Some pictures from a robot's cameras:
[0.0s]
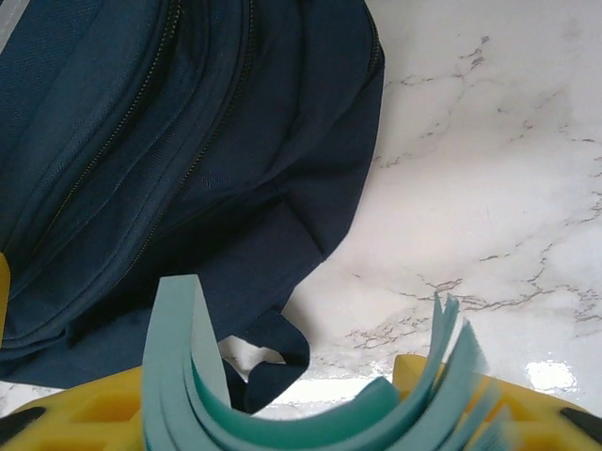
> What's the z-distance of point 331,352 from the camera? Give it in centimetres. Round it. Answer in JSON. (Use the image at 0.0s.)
{"result_cm": 23}
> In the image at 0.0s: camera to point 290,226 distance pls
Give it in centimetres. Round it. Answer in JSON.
{"result_cm": 20}
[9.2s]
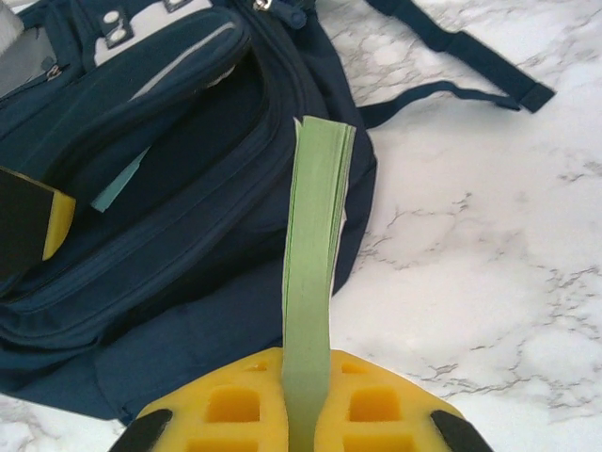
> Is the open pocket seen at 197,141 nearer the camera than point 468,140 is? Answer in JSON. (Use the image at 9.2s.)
{"result": true}
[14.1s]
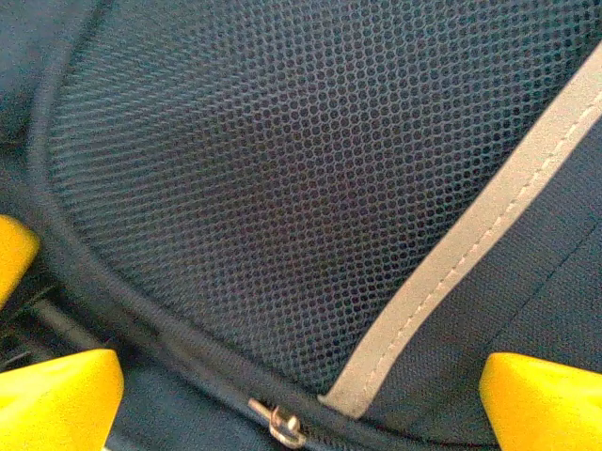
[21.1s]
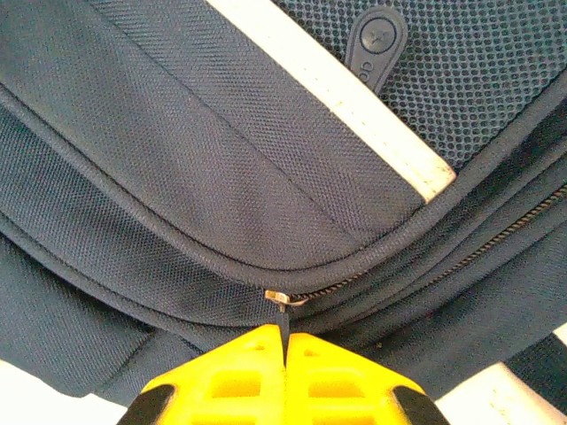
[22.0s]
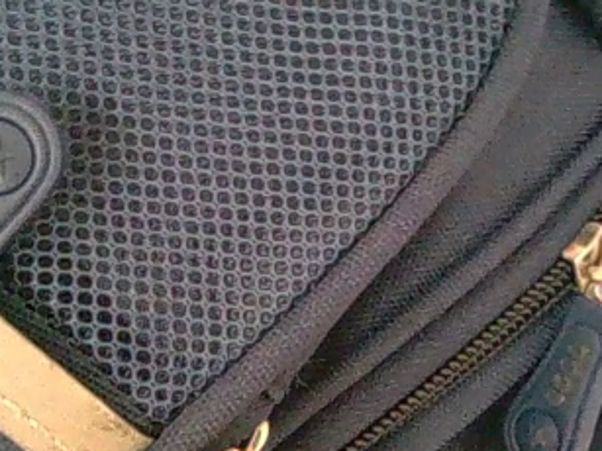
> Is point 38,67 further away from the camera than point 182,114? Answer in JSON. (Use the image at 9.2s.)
{"result": true}
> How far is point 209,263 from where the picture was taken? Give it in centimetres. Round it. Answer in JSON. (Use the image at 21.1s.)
{"result_cm": 9}
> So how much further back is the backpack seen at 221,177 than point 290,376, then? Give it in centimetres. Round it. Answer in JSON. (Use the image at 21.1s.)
{"result_cm": 2}
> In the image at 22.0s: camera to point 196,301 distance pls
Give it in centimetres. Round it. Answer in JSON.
{"result_cm": 9}
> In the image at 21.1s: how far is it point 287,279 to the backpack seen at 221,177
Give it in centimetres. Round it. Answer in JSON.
{"result_cm": 3}
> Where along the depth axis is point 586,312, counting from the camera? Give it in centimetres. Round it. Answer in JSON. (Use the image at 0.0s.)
{"result_cm": 18}
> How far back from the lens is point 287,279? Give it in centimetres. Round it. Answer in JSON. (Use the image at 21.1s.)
{"result_cm": 9}
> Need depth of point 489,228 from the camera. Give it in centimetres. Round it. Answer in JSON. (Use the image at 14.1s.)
{"result_cm": 9}
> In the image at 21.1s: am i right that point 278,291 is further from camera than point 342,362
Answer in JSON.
{"result": true}
